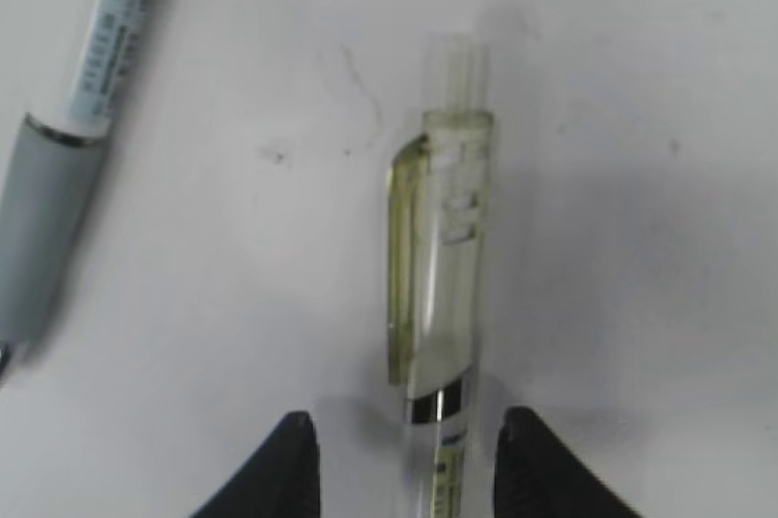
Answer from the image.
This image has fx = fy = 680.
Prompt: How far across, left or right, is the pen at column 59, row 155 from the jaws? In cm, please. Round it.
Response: Left 5 centimetres.

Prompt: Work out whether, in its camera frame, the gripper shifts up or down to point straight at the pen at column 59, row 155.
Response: Up.

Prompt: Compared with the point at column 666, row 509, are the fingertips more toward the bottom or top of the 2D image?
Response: Top.

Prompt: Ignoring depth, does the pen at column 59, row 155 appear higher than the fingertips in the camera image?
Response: Yes.

